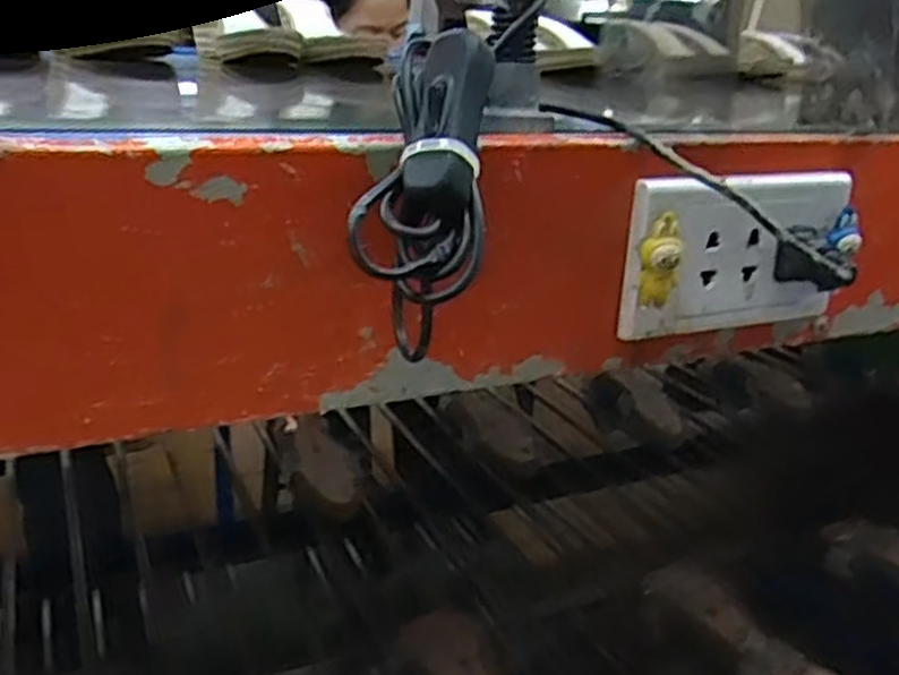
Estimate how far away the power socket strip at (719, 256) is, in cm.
36.8
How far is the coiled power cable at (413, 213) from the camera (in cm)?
27.1
